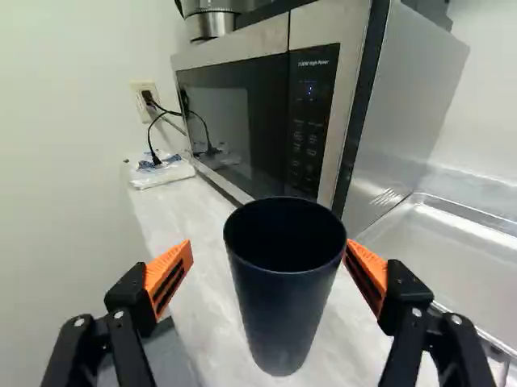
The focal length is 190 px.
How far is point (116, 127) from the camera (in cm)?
59.7
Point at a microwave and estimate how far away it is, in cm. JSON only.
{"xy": [318, 102], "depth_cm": 19.8}
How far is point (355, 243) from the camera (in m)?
0.163
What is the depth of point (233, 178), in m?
0.418
